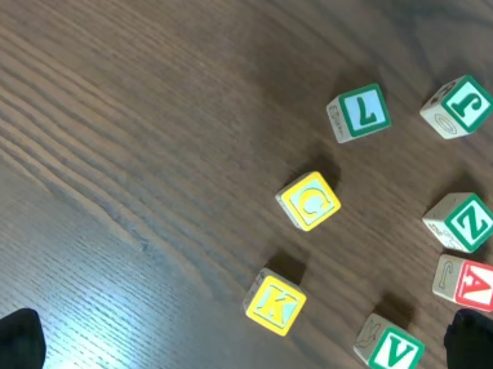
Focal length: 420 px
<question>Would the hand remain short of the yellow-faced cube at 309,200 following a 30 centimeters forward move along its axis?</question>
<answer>No.</answer>
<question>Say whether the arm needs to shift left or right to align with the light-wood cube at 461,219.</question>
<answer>right</answer>
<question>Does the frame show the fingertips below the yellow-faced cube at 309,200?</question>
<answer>Yes.</answer>
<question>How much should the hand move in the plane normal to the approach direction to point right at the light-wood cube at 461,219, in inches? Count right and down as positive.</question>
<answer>[5.8, 2.8]</answer>
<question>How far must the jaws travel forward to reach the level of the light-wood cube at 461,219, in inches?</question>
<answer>6.8</answer>
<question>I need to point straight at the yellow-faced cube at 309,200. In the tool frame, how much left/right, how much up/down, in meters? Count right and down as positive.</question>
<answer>[0.044, 0.057]</answer>
